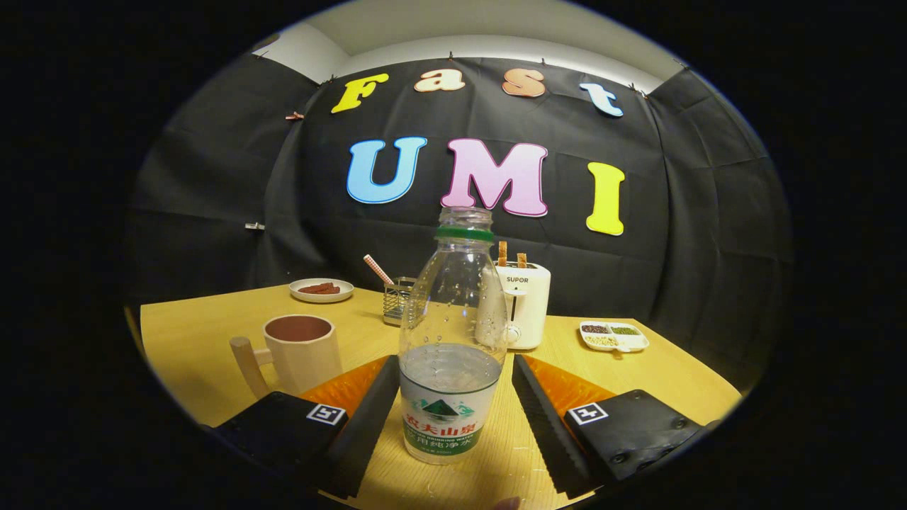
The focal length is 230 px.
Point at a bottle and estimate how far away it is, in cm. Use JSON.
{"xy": [453, 341], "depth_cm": 11.3}
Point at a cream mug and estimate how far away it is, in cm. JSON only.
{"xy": [301, 350], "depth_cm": 16.2}
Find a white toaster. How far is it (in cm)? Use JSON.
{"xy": [527, 305], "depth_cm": 36.8}
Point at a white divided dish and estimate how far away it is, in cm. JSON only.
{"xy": [614, 336], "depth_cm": 40.1}
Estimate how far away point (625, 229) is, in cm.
65.0
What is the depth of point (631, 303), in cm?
65.9
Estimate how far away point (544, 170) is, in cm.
68.6
